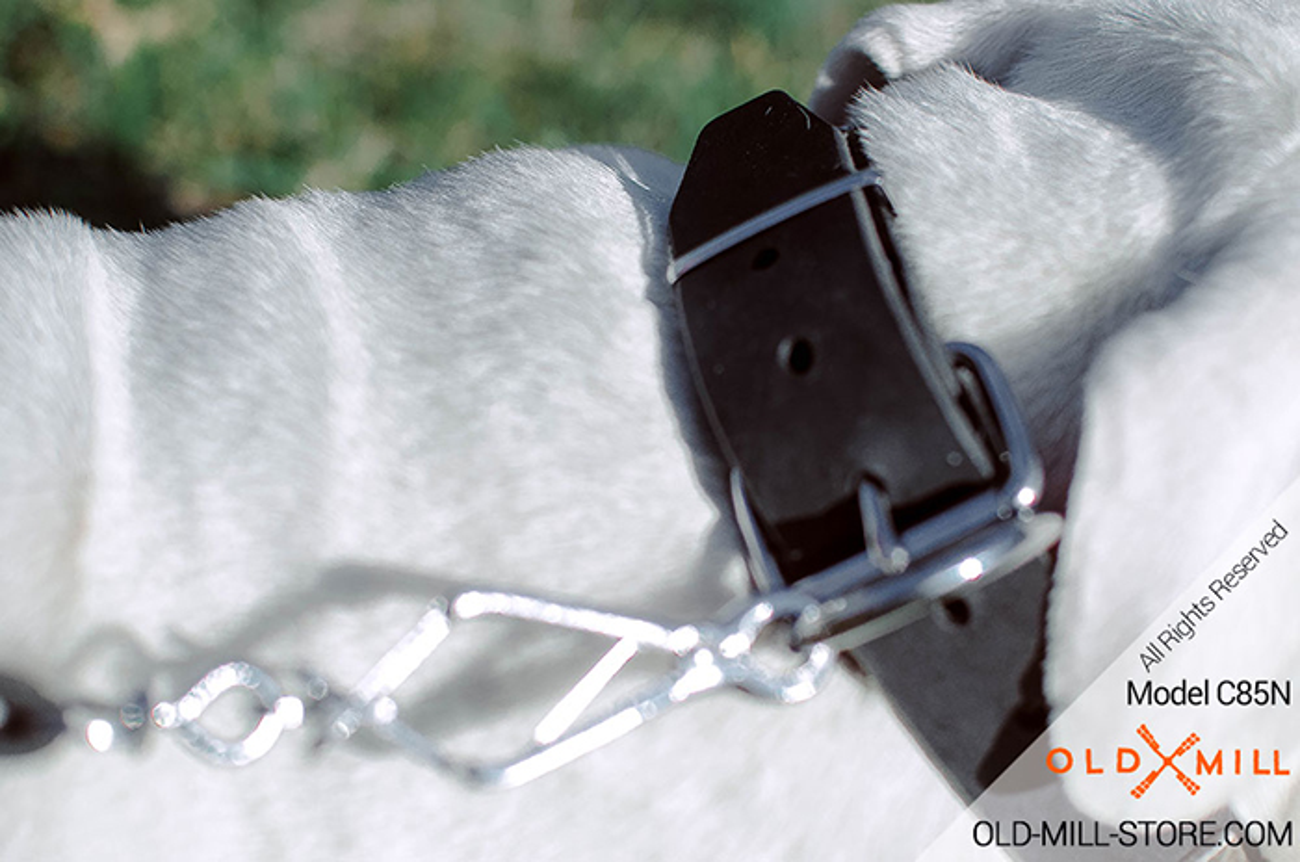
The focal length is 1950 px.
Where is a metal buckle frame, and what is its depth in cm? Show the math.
Pixel: (925, 545)
Endpoints: (795, 626), (1040, 467)
Size in the image = sqrt((1040 - 795)^2 + (626 - 467)^2) = 292 px
Actual size: about 4.5 cm
Depth = focal length * actual size / size in the image = 1950 * 4.5 / 292 = 30.1 cm
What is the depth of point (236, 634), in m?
0.321
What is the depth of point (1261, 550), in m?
0.301
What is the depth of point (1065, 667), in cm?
30.3
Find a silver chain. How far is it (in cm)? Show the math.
Pixel: (554, 729)
Endpoints: (86, 734), (832, 651)
Size in the image = sqrt((832 - 86)^2 + (734 - 651)^2) = 751 px
Actual size: about 11.5 cm
Depth = focal length * actual size / size in the image = 1950 * 11.5 / 751 = 29.9 cm
